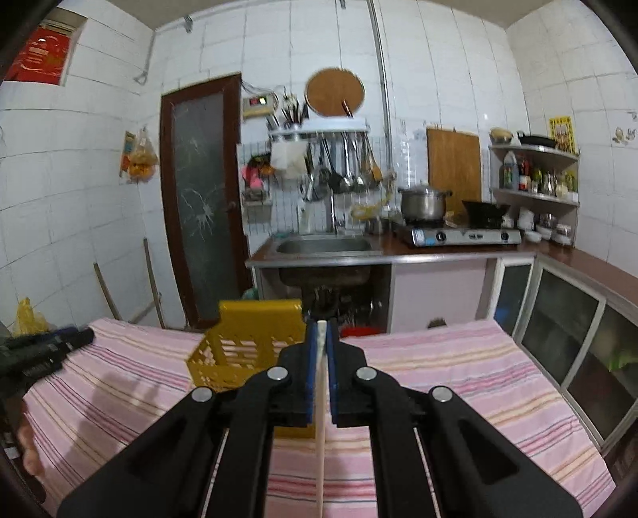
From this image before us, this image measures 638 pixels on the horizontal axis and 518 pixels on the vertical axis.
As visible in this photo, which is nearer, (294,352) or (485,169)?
(294,352)

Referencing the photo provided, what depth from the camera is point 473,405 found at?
0.27m

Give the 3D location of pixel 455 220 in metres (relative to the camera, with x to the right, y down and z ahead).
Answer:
(0.775, -0.237, 1.241)

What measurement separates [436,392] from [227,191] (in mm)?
1634

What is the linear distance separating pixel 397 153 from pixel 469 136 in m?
0.59

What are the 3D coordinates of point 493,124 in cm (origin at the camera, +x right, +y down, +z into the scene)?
(129.9, -103.3, 127.7)

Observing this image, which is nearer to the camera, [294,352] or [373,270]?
[294,352]

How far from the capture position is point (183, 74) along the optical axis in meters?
1.18

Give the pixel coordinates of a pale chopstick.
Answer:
[320, 418]

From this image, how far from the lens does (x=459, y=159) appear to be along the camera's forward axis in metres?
1.36

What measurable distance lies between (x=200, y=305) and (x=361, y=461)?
1.84 m

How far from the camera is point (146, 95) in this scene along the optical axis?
1.20 metres

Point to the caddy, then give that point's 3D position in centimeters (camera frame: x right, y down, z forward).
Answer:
[247,347], at (-9.8, 11.6, 30.8)

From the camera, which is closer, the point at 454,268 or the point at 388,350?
the point at 388,350

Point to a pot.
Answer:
(424, 201)

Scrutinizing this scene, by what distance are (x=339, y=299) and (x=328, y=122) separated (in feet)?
3.45

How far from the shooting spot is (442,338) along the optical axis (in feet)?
1.42

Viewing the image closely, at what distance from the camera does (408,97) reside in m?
1.26

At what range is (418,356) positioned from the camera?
39.6 centimetres

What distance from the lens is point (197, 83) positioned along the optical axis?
47.87 inches

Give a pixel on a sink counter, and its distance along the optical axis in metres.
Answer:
(327,255), 1.042 metres
